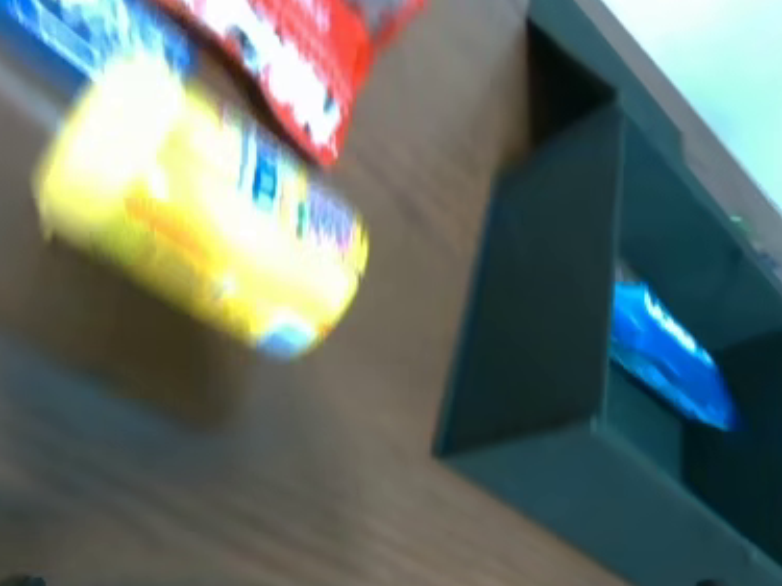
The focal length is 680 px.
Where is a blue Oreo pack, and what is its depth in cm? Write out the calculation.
Pixel: (660, 353)
Edge pixels: (645, 382), (693, 339)
Size in the image = sqrt((693 - 645)^2 + (382 - 339)^2) = 64 px
Physical size: about 3.6 cm
Depth = focal length * physical size / size in the image = 680 * 3.6 / 64 = 38.2 cm
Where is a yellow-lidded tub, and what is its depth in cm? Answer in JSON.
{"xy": [178, 194], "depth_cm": 18.2}
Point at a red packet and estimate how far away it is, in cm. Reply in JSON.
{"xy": [303, 40], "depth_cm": 26.9}
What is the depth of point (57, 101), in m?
0.222
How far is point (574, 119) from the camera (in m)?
0.449
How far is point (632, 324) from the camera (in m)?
0.361
